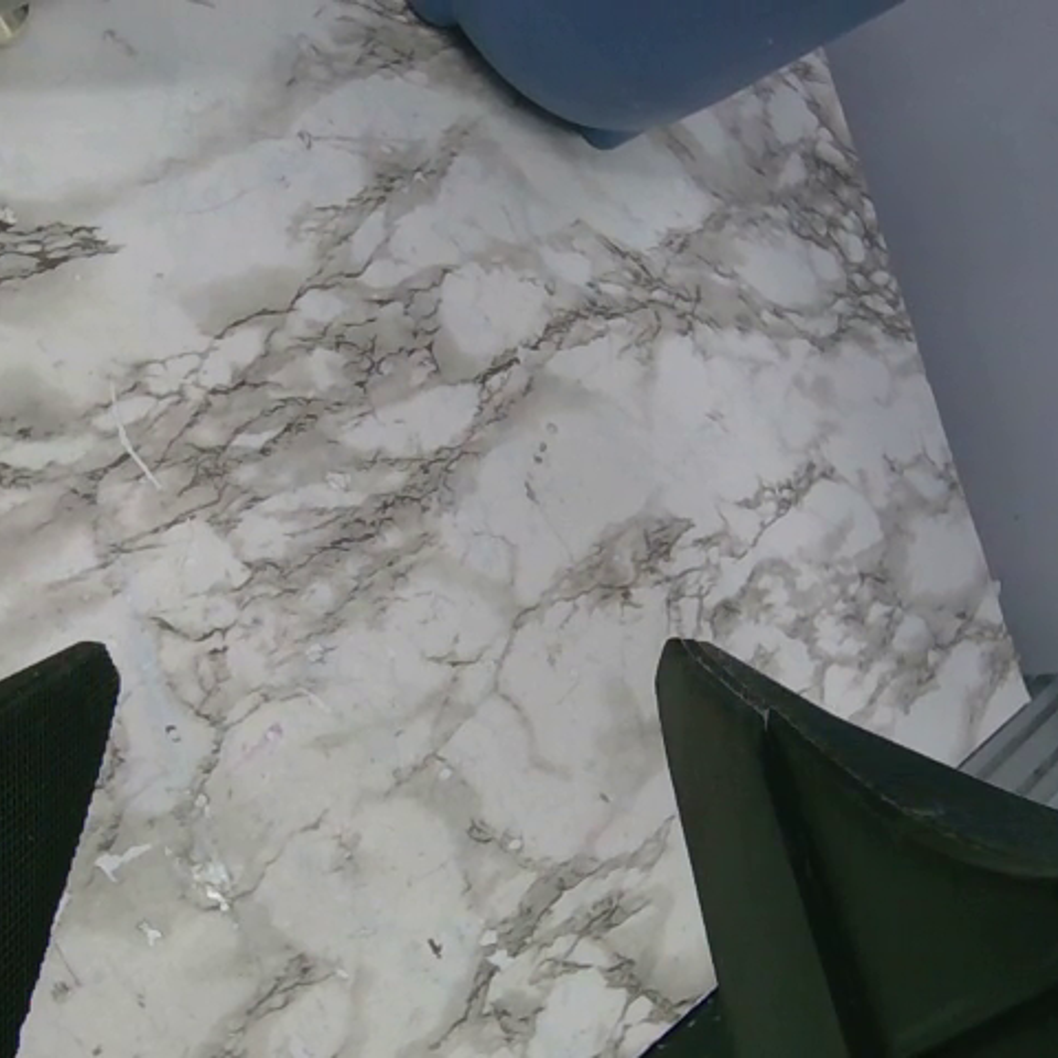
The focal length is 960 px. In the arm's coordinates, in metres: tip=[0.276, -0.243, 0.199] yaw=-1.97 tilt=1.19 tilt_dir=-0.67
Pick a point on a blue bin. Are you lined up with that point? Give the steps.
Blue bin: at (618, 65)
Spot straight below the gripper: (69, 716)
Offset right in the image: about 0.193 m
Offset up in the image: about 0.283 m
Image right, in the arm's axes = (cos(yaw), sin(yaw)) = (cos(-1.97), sin(-1.97)) = (-0.389, -0.921)
Image up, in the arm's axes = (-sin(yaw), cos(yaw)) = (0.921, -0.389)
Move = offset right * image right + offset up * image up = 0.193 * (-0.389, -0.921) + 0.283 * (0.921, -0.389) = (0.186, -0.288) m
New position = tip + move = (0.276, -0.243) + (0.186, -0.288) = (0.462, -0.531) m
Distance to move = sqrt(0.186^2 + (-0.288)^2) = 0.343 m
Lined up (within 0.02 m)? 0.343 >= 0.02, so no
